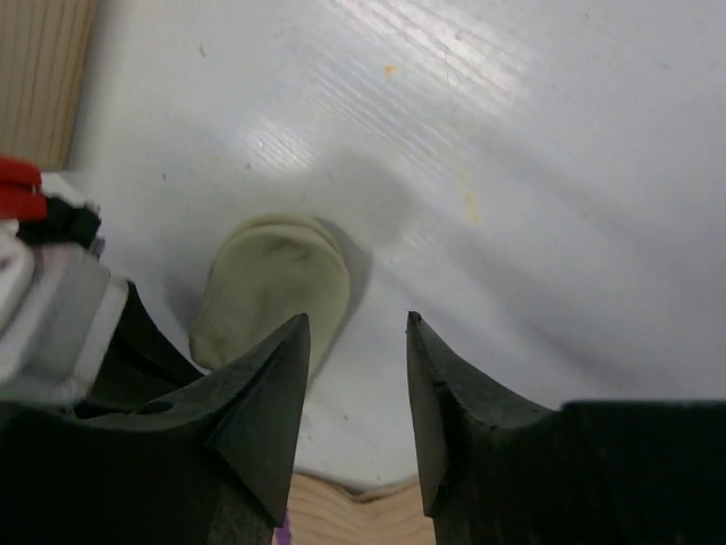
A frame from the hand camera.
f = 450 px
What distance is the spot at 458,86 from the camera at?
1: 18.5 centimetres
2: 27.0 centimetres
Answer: 1
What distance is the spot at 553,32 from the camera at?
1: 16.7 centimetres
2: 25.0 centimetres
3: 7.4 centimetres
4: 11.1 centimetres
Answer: 1
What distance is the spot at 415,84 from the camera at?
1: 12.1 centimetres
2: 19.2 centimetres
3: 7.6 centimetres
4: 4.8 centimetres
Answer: 2
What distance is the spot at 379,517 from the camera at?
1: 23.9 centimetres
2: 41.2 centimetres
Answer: 1
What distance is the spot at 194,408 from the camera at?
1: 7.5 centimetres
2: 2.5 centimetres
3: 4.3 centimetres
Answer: 1
